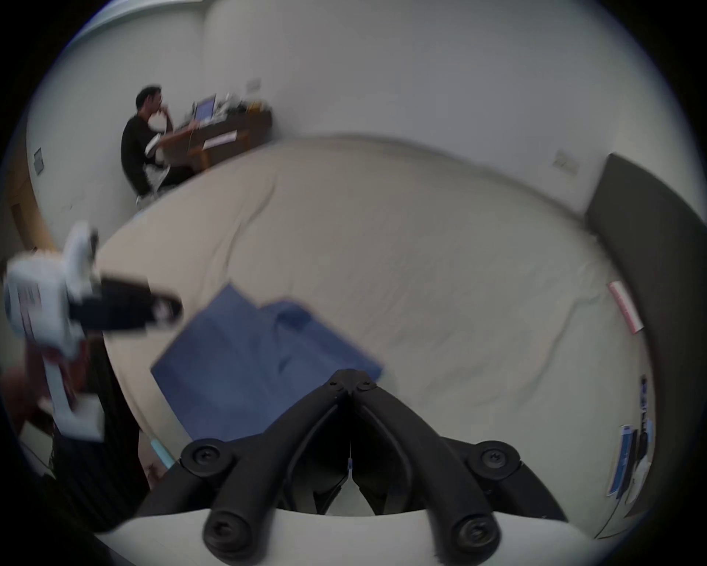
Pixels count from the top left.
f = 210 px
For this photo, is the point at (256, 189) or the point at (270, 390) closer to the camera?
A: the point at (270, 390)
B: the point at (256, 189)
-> A: the point at (270, 390)
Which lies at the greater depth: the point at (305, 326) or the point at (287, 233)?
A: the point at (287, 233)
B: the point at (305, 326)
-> A: the point at (287, 233)
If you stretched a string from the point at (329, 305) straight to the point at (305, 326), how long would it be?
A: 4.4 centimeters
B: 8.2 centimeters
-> A: 4.4 centimeters
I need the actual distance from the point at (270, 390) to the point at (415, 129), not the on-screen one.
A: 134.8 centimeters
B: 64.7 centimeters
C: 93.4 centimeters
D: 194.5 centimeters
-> A: 134.8 centimeters
